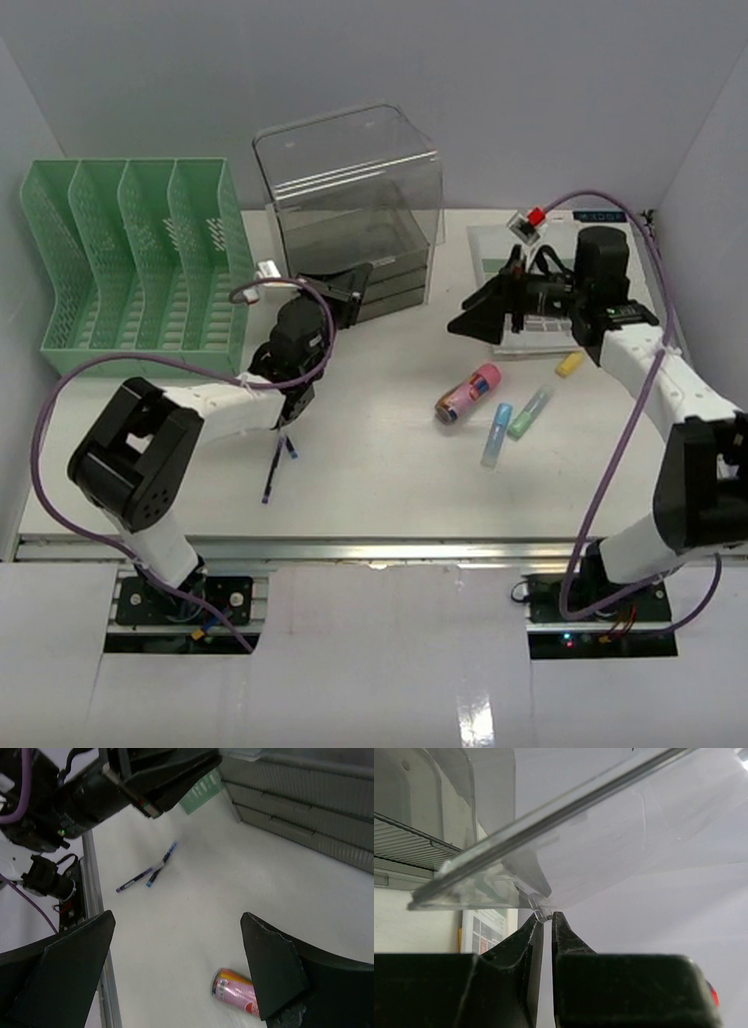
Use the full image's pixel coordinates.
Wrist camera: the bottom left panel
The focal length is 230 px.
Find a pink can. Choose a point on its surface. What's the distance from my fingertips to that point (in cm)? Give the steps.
Where the fingertips would meet: at (177, 916), depth ≈ 14.9 cm
Pink can: at (237, 990), depth ≈ 28.3 cm
Forward = object depth - fingertip depth = 28.3 - 14.9 = 13.4 cm
Right of the fingertips ≈ 6.8 cm
Down from the fingertips ≈ 10.7 cm
Distance = √(forward² + right² + down²) = √(13.4² + 6.8² + 10.7²) = 18.4 cm
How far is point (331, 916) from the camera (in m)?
0.302
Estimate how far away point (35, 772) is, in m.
0.218
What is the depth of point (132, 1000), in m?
0.401
